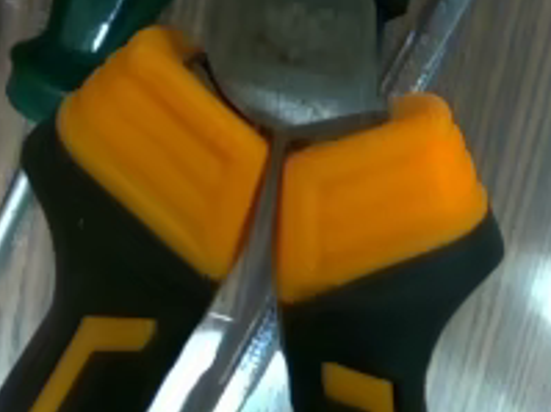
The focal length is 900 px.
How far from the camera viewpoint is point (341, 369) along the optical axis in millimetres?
79

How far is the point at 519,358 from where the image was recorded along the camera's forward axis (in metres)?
0.140

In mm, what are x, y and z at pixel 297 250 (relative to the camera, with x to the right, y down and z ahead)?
(2, 4, 81)

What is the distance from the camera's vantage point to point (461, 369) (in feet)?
0.461

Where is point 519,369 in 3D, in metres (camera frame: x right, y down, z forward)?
(0.039, 0.026, 0.141)

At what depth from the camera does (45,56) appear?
110 mm

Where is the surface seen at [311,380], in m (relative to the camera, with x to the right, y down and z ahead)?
(0.003, 0.015, 0.080)

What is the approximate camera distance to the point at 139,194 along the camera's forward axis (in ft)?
0.275

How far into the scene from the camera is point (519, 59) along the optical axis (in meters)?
0.127

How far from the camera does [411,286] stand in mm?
80

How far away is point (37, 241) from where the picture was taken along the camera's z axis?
133 mm

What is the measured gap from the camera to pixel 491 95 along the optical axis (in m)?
0.128
